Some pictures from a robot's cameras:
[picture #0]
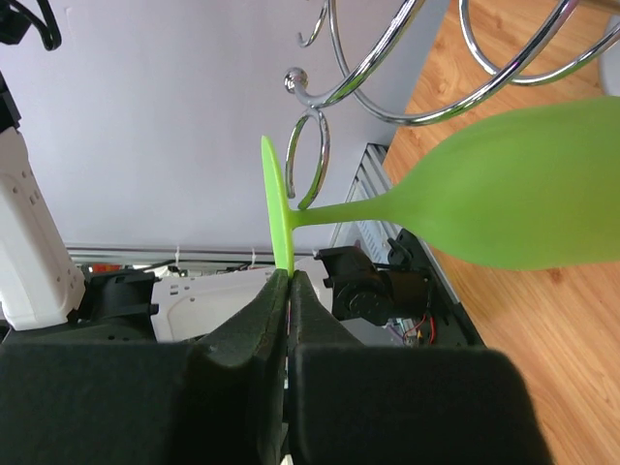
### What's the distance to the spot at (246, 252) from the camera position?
I'd say 816 millimeters.

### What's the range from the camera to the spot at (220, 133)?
The spot at (220, 133) sits about 629 millimeters away.

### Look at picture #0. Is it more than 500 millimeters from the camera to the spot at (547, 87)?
No.

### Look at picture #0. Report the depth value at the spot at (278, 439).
Looks like 78 millimeters.

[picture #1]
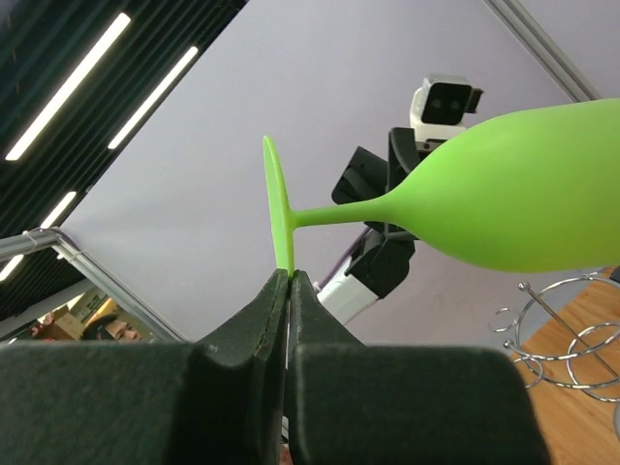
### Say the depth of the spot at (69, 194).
3271 millimeters, roughly.

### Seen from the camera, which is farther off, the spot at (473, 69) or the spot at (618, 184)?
Probably the spot at (473, 69).

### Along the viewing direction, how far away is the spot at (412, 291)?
881 millimeters.

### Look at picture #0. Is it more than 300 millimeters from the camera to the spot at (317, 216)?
No.

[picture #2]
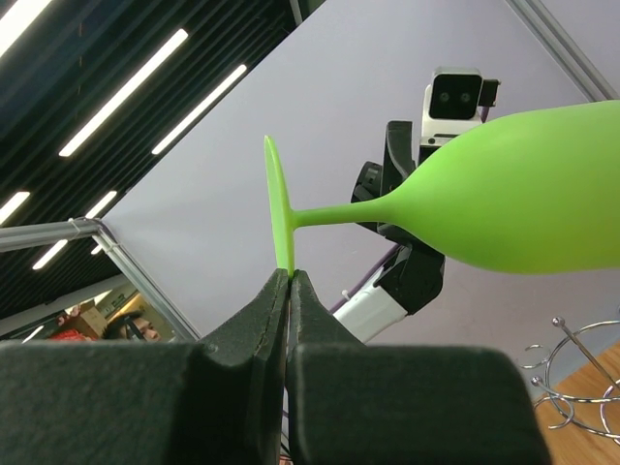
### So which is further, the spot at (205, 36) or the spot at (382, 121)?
It's the spot at (205, 36).

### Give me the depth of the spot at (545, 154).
I'd say 130 millimeters.

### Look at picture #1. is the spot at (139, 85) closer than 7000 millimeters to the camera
Yes.

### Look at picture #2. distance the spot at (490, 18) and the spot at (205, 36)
2359 millimeters or so.

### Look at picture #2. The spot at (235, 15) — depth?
I'd estimate 2699 millimeters.

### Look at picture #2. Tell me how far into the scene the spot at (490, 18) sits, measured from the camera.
The depth is 781 millimeters.

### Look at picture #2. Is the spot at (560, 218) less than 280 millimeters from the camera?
Yes.

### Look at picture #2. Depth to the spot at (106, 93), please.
Approximately 2336 millimeters.

